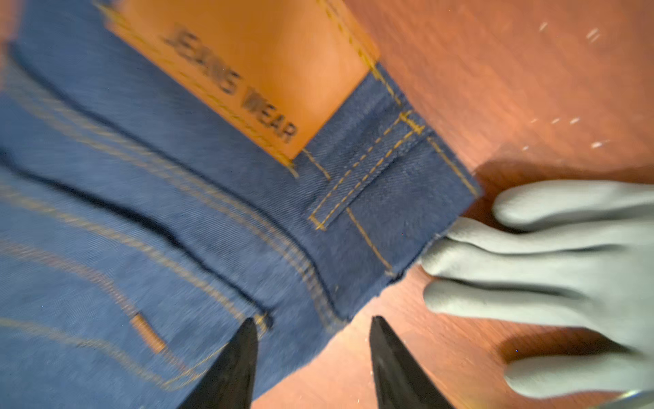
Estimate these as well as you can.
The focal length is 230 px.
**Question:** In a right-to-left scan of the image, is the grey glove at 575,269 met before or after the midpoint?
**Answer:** Before.

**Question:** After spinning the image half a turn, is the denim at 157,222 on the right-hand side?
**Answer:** Yes.

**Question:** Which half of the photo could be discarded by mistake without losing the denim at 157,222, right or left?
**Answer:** Right.

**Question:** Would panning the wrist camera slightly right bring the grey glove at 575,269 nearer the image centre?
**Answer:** Yes.

